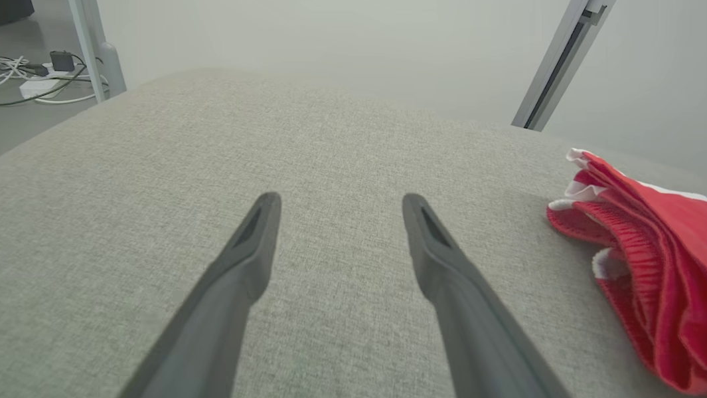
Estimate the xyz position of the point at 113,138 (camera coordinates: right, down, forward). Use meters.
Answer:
(-0.205, -0.052, 0.272)

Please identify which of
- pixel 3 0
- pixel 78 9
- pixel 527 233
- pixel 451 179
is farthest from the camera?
pixel 3 0

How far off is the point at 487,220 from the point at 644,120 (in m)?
0.66

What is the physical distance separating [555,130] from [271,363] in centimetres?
75.4

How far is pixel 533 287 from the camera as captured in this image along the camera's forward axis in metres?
0.20

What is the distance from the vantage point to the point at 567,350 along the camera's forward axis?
0.17 m

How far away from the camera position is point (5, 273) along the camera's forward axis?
17.1 cm

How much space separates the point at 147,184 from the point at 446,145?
0.26m

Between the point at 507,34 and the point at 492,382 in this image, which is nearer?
the point at 492,382

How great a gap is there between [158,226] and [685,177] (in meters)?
0.54

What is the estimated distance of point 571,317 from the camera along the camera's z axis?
18.9cm

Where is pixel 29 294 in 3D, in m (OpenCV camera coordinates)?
(-0.168, 0.050, 0.164)

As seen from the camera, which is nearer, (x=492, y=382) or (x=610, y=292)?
(x=492, y=382)

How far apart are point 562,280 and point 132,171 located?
30.9 cm

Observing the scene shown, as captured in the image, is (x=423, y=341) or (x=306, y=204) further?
(x=306, y=204)

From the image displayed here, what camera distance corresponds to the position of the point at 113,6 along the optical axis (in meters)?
0.71

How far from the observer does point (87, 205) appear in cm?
21.0

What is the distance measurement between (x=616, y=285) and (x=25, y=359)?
31.6 cm

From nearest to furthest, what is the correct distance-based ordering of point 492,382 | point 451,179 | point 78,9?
point 492,382 → point 451,179 → point 78,9

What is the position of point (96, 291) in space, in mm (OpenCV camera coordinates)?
(-135, 49, 170)

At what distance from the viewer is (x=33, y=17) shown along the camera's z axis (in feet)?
4.64

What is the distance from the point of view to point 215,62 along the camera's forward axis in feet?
2.44

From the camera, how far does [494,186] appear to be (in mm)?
276
